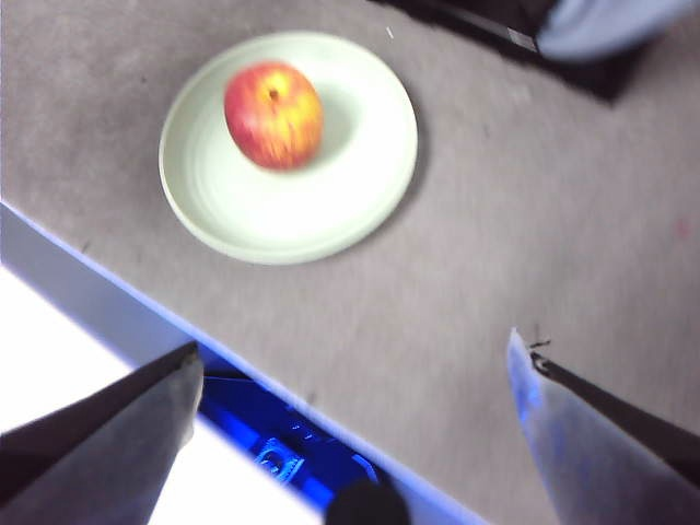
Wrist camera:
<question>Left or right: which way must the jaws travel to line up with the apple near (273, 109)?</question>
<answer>left</answer>
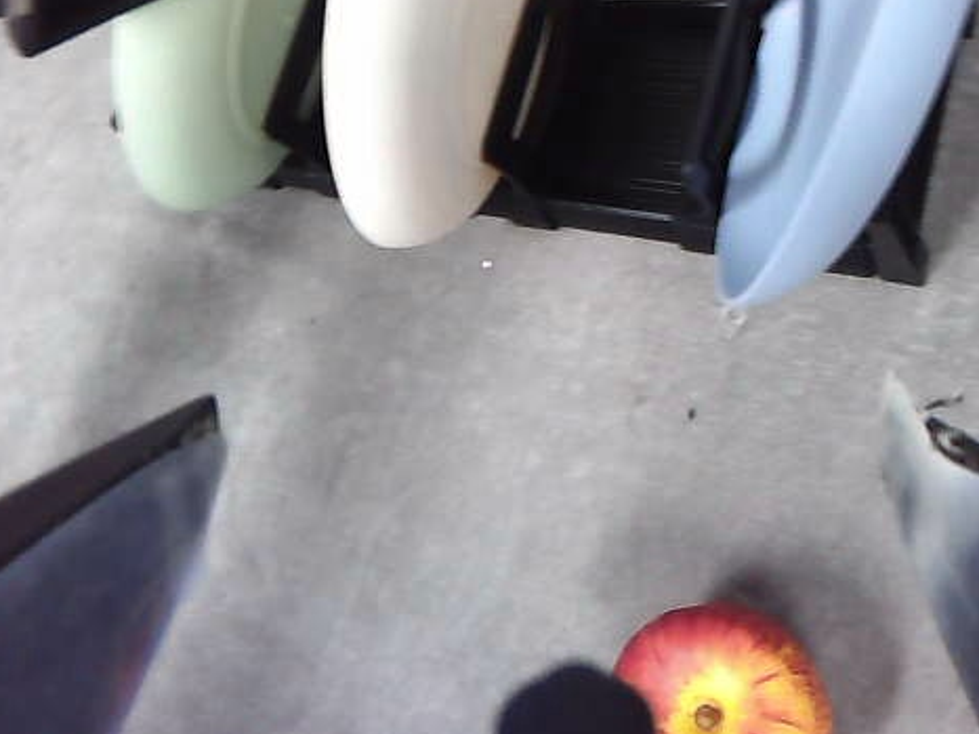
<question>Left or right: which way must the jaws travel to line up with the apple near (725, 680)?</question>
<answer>right</answer>
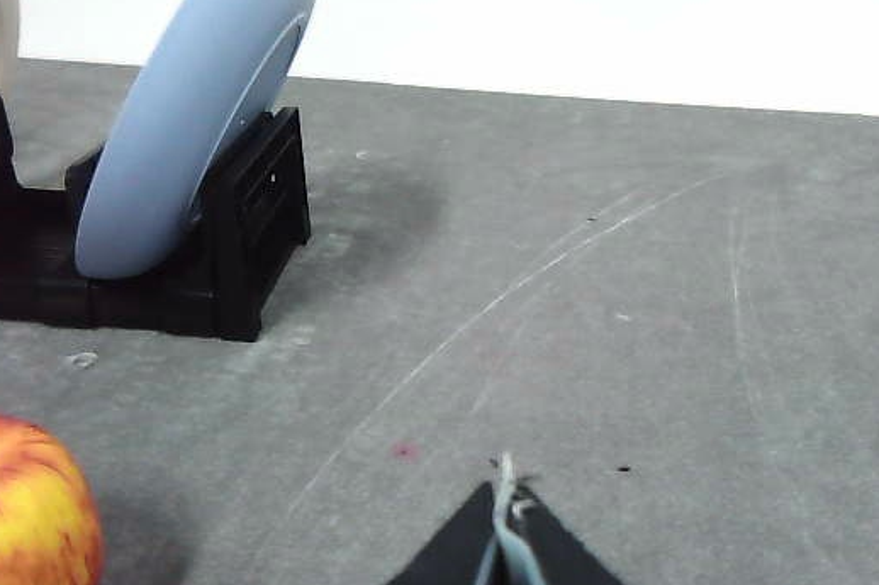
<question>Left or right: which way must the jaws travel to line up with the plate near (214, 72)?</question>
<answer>left</answer>
